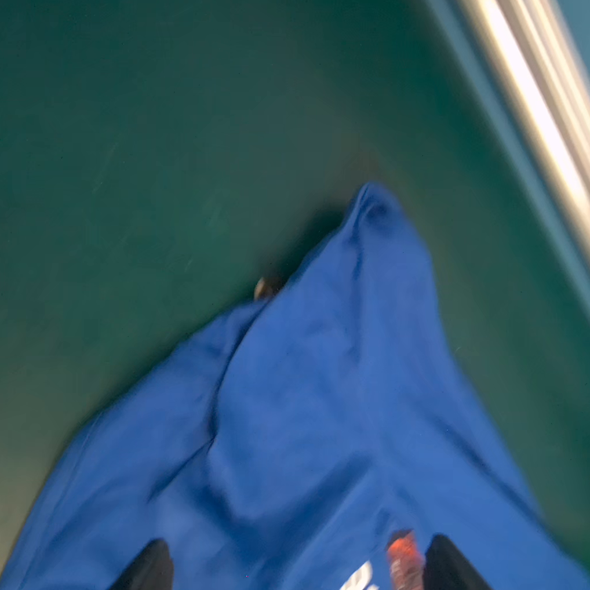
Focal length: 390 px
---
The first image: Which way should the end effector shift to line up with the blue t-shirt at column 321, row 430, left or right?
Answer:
right
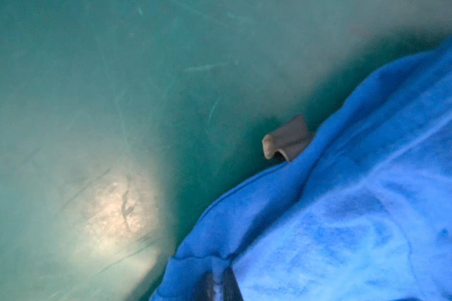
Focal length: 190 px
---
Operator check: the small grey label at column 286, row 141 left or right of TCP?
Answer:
right
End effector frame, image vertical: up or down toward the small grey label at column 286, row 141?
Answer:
up
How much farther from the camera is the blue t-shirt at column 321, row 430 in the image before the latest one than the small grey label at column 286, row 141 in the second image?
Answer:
211 mm
